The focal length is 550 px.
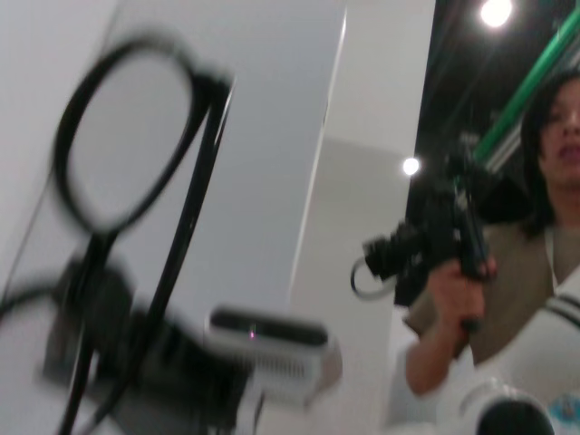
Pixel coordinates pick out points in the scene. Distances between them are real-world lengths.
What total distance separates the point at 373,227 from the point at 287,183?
2.851 feet

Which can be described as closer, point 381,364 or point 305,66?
point 305,66

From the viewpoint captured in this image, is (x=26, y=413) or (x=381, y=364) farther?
(x=381, y=364)

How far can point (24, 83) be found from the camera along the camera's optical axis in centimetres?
69.9

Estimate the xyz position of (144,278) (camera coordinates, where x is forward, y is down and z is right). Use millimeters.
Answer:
(735, 78, -185)

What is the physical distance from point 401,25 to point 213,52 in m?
1.168

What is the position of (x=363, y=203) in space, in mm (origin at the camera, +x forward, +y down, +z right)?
(1636, -49, 237)

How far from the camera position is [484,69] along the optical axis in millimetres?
3813

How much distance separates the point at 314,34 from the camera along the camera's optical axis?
2.889 feet

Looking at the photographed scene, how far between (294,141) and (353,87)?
1.025 m

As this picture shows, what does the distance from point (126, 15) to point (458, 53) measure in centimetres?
333.9

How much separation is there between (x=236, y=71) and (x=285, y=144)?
0.481 feet

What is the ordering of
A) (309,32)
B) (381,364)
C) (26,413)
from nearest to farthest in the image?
(26,413) < (309,32) < (381,364)

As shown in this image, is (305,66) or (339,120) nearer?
(305,66)

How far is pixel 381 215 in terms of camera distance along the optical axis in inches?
64.06

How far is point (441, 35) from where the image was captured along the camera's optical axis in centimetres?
371.8

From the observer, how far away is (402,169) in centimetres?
168.6

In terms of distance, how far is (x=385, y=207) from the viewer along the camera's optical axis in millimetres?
1637

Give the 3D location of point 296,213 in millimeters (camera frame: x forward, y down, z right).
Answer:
(771, -9, 18)

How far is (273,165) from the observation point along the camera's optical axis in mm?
796

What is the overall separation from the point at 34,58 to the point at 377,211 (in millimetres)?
1110

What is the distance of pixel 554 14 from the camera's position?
3414 millimetres

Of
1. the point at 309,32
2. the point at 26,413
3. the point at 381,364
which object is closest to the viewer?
the point at 26,413
